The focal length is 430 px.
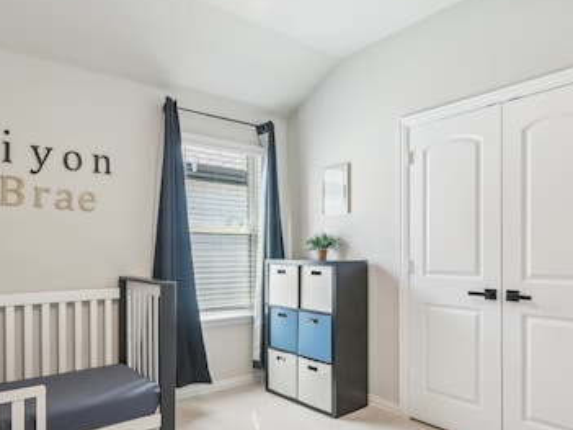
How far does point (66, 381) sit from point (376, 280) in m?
2.18

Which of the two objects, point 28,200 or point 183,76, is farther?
point 183,76

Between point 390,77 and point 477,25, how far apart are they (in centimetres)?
63

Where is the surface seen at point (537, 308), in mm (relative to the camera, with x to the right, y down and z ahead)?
(1361, 517, 2401)

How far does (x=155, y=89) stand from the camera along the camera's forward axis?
3.26 meters

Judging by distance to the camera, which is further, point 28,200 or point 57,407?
point 28,200

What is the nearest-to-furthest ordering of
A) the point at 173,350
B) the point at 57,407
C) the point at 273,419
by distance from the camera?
the point at 57,407 → the point at 173,350 → the point at 273,419

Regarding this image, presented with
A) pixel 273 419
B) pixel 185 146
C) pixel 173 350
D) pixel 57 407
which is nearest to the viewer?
pixel 57 407

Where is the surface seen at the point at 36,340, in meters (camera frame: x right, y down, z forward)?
(-1.58, 0.80, 2.58)

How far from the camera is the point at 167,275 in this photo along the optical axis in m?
3.10

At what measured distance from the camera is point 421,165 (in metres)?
2.99

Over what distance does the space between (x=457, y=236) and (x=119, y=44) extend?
8.24ft

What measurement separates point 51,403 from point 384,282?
225 centimetres

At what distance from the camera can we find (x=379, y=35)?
10.7ft

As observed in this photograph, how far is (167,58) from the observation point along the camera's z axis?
3.09 m

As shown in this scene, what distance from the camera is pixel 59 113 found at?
282 cm

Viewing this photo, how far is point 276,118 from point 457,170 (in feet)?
5.85

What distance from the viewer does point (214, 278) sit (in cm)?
360

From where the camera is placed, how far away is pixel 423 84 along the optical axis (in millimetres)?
3039

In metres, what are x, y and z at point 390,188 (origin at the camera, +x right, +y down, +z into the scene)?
(0.74, -0.17, 3.17)

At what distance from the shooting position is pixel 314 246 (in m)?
3.41

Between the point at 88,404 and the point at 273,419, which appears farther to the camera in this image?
the point at 273,419

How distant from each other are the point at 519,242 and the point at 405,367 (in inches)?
44.8
